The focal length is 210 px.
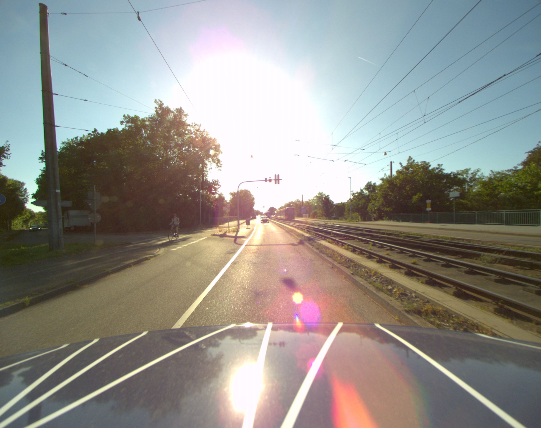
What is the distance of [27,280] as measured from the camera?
18.6ft

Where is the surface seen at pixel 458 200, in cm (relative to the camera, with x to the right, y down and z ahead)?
(3026, -206, 3353)

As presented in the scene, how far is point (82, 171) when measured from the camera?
3147 cm

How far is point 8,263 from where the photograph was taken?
8.16 meters

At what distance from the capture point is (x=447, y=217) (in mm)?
29470

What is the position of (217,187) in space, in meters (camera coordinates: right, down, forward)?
(-10.21, -5.12, 40.34)

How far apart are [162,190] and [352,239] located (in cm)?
2755

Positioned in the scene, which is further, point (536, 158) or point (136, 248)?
point (536, 158)

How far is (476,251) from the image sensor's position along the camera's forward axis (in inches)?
297

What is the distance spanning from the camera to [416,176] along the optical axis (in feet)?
101

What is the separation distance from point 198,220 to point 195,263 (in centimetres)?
2934

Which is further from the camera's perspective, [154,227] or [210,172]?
[210,172]

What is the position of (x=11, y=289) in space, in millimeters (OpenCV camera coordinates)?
(-6203, 1814, 4914)

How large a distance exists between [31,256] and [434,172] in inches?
1626

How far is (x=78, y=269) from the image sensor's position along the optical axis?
6.73 metres

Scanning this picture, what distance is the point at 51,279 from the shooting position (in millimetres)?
5606

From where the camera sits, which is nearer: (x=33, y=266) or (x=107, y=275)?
(x=107, y=275)

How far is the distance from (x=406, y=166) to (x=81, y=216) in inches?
2187

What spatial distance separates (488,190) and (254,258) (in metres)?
41.9

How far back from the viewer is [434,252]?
7.62 meters

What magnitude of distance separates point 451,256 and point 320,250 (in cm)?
440

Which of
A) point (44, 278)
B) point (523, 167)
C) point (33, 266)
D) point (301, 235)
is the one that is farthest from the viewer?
point (523, 167)

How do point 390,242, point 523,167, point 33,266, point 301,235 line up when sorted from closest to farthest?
point 33,266, point 390,242, point 301,235, point 523,167
